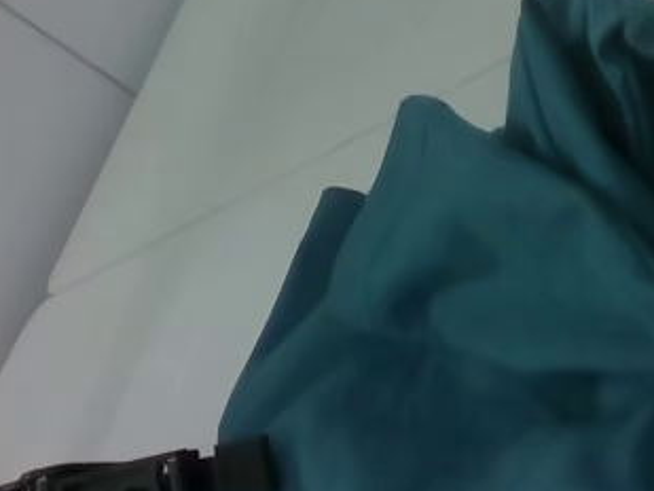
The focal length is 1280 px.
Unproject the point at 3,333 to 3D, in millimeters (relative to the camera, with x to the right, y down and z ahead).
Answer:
(-254, 68, 1024)

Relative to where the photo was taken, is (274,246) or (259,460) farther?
(274,246)

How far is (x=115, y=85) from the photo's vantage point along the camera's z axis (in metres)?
1.114

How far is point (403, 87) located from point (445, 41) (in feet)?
0.107

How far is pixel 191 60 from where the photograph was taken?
102.9 cm

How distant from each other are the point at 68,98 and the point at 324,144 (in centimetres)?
44.8

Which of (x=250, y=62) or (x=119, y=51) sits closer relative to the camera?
(x=250, y=62)

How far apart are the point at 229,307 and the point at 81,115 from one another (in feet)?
1.501

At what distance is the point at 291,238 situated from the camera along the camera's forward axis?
0.667m

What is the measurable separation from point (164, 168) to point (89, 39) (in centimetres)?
23.6

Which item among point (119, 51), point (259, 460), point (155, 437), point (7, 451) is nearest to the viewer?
point (259, 460)

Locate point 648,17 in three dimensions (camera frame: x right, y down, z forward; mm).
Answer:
(89, -63, 350)

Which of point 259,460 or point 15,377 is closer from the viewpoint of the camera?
point 259,460

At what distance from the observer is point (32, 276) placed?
3.425 feet

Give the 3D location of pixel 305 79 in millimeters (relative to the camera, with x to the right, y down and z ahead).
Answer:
(-13, -103, 786)

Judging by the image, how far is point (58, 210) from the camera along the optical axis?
1.067m

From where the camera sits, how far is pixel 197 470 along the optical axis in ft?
1.356

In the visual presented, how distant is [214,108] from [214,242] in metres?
0.172

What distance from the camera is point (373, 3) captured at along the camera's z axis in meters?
0.760

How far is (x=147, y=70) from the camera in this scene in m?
1.134

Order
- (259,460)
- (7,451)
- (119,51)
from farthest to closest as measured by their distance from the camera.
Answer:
(119,51)
(7,451)
(259,460)

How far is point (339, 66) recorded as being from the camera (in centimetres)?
74.9

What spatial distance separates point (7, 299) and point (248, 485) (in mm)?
667
